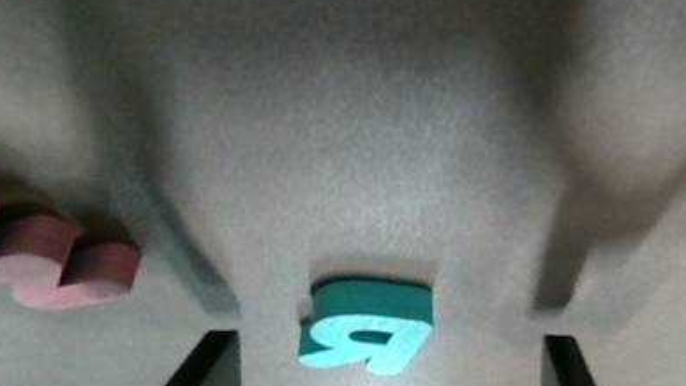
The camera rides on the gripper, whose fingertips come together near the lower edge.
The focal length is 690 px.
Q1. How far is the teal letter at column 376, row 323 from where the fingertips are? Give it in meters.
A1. 0.032 m

